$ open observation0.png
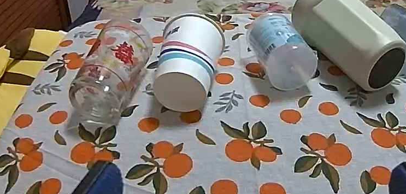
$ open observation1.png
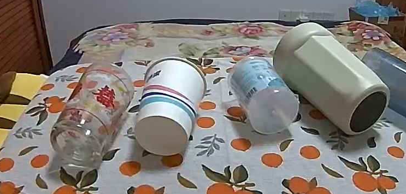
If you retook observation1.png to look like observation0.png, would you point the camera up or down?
Down.

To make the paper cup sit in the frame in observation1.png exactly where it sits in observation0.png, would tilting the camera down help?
Yes.

